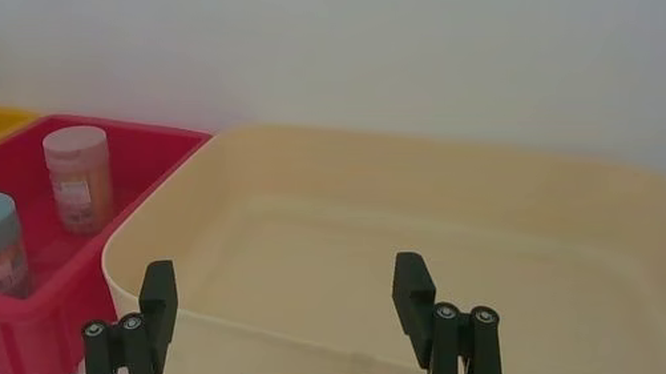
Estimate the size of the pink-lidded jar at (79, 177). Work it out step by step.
Real size ~ 9.0 cm
Edges: (73, 126), (86, 233)
Size in the image = sqrt((86 - 73)**2 + (233 - 126)**2) = 108 px
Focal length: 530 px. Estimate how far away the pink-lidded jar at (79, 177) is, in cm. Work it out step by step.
Distance from the camera = focal length * real size / size in the image = 530 * 9.0 / 108 = 44.2 cm
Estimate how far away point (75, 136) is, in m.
0.426
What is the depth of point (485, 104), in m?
0.417
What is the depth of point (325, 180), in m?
0.473
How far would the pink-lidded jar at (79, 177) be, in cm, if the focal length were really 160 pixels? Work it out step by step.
Distance from the camera = focal length * real size / size in the image = 160 * 9.0 / 108 = 13.3 cm
